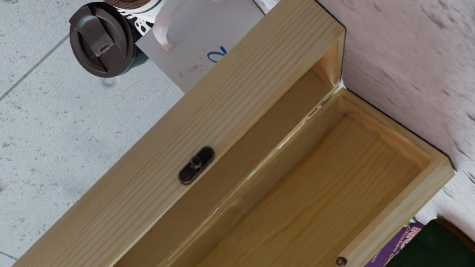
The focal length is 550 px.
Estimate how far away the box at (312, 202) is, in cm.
70.0
